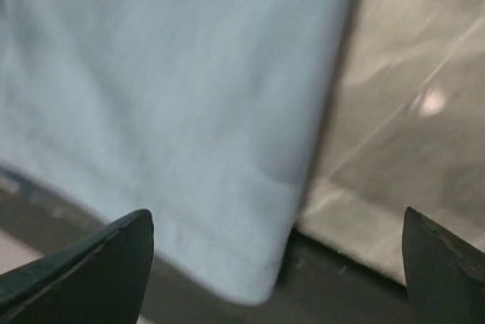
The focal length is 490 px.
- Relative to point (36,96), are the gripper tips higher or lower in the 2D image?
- lower
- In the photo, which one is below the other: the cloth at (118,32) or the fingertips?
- the fingertips
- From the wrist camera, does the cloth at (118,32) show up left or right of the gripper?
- left
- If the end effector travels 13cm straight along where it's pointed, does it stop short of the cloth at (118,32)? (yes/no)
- no
